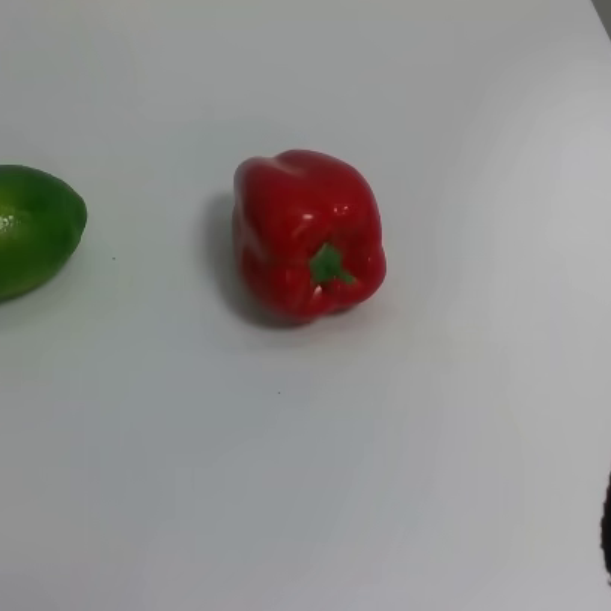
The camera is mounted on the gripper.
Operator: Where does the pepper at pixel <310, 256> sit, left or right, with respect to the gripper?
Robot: Right!
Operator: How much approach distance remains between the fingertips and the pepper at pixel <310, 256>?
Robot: 29.0 centimetres ahead.
